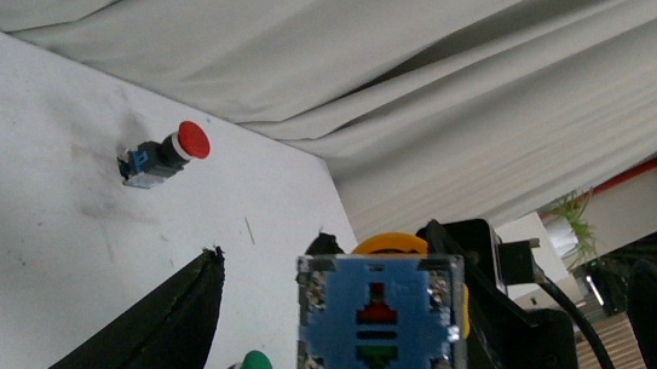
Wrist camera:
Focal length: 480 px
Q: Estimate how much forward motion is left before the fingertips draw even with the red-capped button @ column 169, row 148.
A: About 11.7 in.
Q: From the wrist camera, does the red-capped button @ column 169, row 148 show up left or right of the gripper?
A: Left.
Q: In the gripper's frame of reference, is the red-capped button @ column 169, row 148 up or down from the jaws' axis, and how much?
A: 5.6 in down.
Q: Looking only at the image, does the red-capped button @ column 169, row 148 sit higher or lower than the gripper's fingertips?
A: Higher.
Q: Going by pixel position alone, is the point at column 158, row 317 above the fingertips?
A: No.
